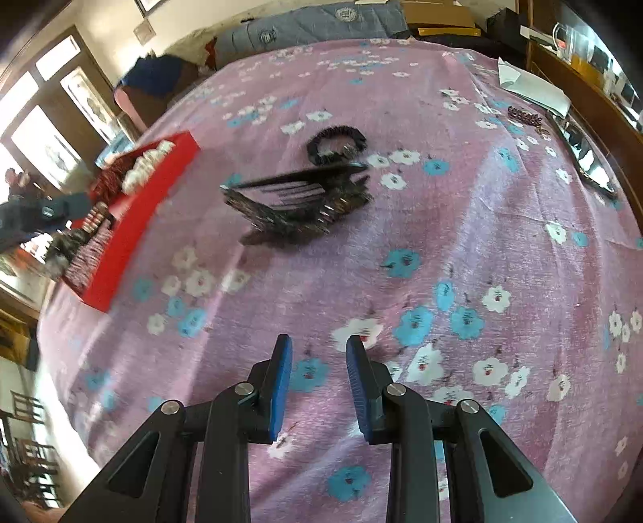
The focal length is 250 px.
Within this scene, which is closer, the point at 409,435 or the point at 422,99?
the point at 409,435

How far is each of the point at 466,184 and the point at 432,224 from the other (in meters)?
0.06

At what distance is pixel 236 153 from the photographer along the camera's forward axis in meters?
0.24

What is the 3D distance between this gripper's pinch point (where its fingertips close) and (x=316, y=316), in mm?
21

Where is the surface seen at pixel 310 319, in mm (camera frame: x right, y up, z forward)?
(-5, -25, 145)

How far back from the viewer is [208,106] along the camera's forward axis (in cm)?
35.1

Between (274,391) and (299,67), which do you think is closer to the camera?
(274,391)

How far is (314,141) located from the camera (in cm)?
21.2

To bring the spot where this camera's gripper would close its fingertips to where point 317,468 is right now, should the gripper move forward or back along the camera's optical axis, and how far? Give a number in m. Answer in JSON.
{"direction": "back", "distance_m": 0.023}

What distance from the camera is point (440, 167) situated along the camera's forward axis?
0.569 feet

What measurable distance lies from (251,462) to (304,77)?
0.48 meters

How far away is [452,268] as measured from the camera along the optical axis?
138 mm

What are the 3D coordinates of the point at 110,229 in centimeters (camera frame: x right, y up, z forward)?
(-27.9, 6.5, 24.2)

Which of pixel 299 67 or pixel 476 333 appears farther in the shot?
pixel 299 67

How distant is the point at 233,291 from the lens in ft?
0.54

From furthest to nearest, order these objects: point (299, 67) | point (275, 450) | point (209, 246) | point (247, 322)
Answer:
point (299, 67), point (209, 246), point (247, 322), point (275, 450)

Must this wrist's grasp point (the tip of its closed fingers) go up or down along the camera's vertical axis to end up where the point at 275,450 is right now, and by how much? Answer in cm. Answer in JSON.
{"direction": "down", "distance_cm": 6.2}

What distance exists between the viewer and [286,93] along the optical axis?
0.961ft

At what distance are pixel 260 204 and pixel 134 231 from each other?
17.1 centimetres

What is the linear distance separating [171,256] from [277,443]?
174mm

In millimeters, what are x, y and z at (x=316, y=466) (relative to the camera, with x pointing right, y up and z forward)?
(-1, -103, 107)

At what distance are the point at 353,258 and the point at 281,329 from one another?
63 mm

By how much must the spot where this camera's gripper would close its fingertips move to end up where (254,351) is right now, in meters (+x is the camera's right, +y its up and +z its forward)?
(-0.040, -0.009, 0.014)

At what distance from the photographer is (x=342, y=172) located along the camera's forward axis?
146 mm

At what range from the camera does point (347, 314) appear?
5.58 inches

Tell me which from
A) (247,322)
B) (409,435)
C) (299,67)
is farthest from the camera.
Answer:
(299,67)

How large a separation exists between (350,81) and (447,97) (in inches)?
5.59
